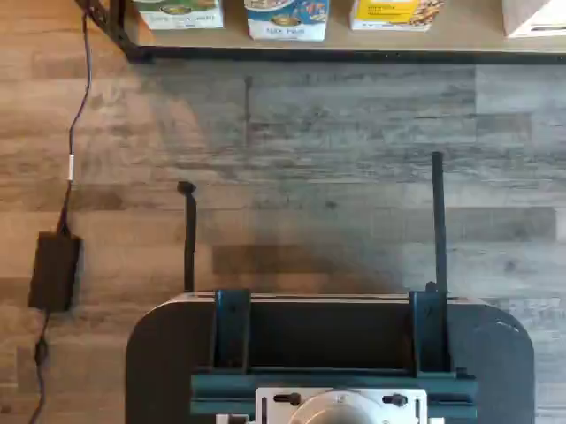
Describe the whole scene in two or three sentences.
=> The camera looks down at a floor of greyish-brown wood planks, with dark robot or gripper hardware and a silvery plate at the bottom. Along the top edge, a light-coloured shelf with a black frame holds several packages. On the left, a black cable with a power adapter runs down the floor.
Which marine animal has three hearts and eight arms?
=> An octopus
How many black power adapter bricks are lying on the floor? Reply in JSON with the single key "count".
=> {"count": 1}
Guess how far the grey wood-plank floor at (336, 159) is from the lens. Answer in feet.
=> 3.9 feet
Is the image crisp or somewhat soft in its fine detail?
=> Somewhat soft
